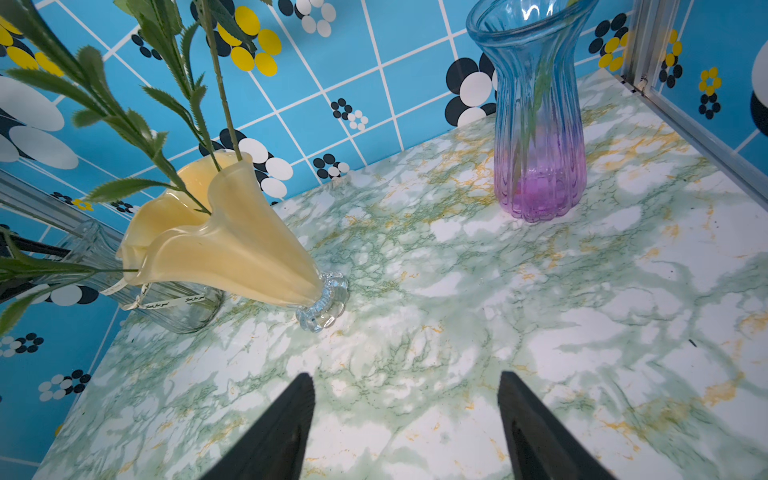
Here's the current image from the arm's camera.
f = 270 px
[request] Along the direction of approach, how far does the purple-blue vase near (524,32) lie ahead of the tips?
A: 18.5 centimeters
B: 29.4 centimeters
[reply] A: 18.5 centimeters
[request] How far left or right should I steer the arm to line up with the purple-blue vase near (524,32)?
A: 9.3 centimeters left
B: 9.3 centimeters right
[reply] B: 9.3 centimeters right
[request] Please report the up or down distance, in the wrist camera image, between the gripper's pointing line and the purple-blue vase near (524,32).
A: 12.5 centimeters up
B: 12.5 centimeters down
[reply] A: 12.5 centimeters up
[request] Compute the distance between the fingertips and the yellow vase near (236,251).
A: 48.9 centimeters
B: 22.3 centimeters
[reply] B: 22.3 centimeters
